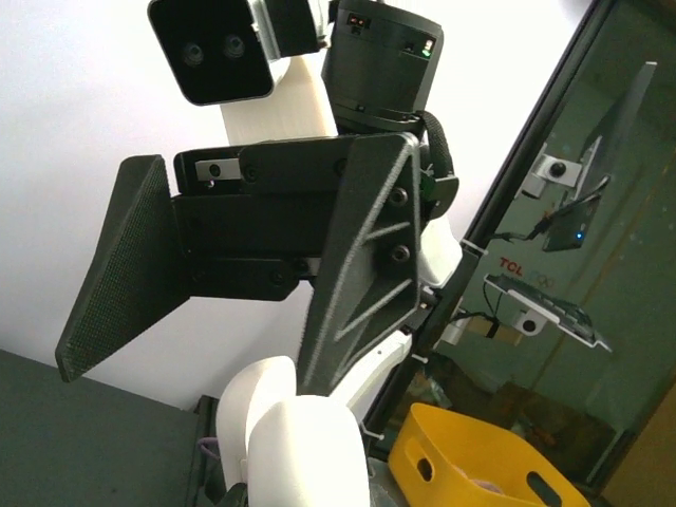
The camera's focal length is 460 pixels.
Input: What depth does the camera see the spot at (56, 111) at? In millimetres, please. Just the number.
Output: 601
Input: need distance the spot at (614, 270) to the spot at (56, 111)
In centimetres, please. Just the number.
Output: 323.1
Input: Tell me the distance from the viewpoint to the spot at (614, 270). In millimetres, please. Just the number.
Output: 3011
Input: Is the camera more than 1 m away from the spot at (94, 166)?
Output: No.
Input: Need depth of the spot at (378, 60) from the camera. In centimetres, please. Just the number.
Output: 23.9
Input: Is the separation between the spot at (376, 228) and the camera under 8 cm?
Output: No.
